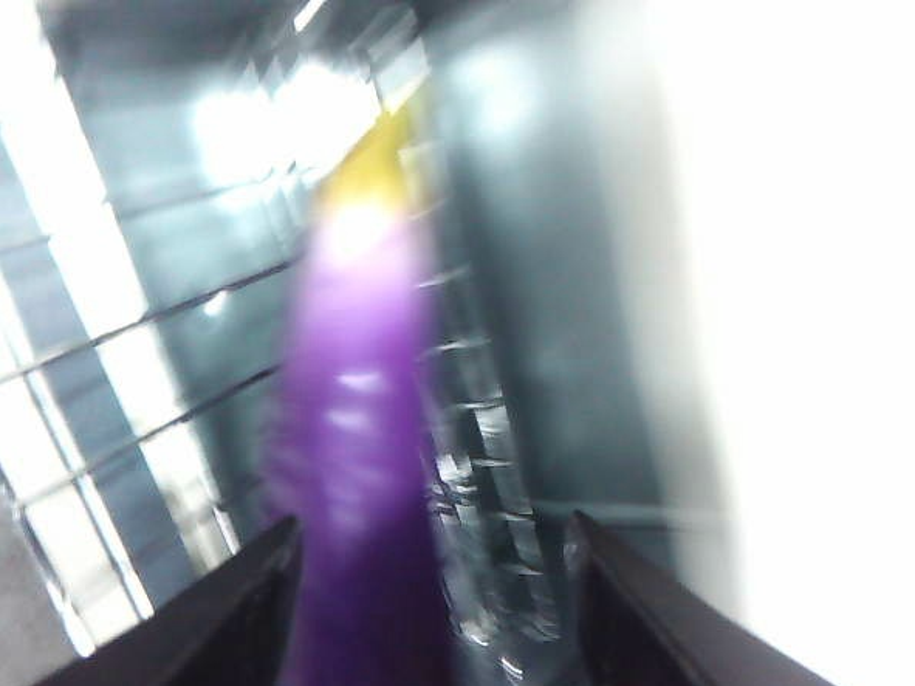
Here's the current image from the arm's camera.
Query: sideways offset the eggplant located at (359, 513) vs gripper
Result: From here, 0.016 m to the left.
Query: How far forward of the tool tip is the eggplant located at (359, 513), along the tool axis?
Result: The eggplant located at (359, 513) is 0.019 m ahead.
